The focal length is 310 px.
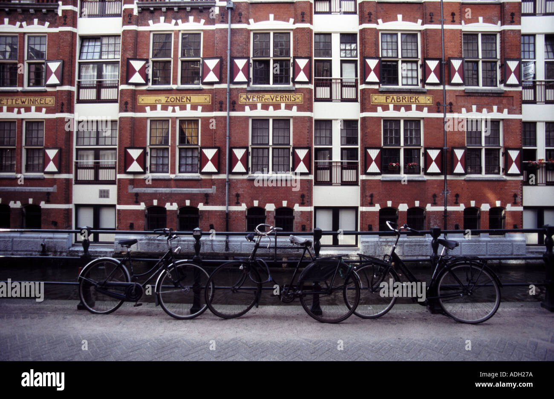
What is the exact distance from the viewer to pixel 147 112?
13.8 metres

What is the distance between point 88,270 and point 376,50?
44.3ft

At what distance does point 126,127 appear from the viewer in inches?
540

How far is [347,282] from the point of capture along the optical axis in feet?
16.1

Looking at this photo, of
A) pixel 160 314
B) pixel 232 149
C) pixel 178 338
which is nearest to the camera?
pixel 178 338

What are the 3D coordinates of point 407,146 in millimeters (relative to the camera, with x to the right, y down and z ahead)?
(5693, -2302, 13516)

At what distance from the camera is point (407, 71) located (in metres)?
13.8

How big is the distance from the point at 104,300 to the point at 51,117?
40.3ft

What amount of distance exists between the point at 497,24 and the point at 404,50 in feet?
13.7

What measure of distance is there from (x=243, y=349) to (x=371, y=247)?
9.95 m

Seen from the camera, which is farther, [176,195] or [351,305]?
[176,195]

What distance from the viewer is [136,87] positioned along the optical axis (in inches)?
543

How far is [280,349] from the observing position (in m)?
3.97

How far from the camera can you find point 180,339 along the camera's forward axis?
14.0 feet

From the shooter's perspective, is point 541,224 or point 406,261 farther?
point 541,224

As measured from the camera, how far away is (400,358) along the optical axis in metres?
3.73

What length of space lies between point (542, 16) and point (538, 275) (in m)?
11.9

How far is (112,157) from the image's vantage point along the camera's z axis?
14.5 metres

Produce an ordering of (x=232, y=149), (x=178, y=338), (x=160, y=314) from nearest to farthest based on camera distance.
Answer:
(x=178, y=338) < (x=160, y=314) < (x=232, y=149)

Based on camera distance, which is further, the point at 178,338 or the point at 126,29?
the point at 126,29

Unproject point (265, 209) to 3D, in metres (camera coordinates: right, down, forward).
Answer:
(-0.49, 0.42, 13.39)

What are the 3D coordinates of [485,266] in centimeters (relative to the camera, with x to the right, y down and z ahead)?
(328, 105, 486)

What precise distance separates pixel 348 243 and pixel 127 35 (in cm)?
1349
